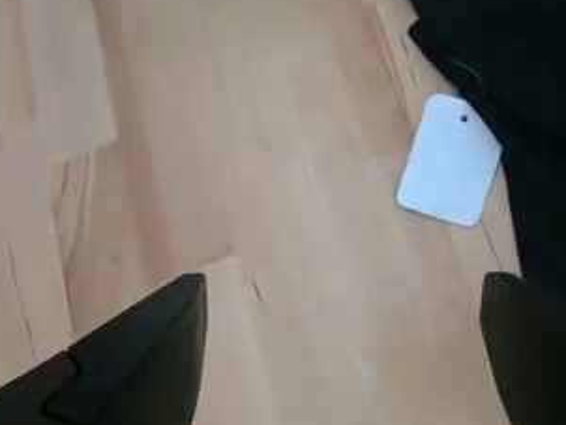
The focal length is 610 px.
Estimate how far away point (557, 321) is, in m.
0.08
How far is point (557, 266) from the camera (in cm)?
23.6
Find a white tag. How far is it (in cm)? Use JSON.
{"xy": [446, 160], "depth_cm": 25.9}
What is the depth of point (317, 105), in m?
0.28
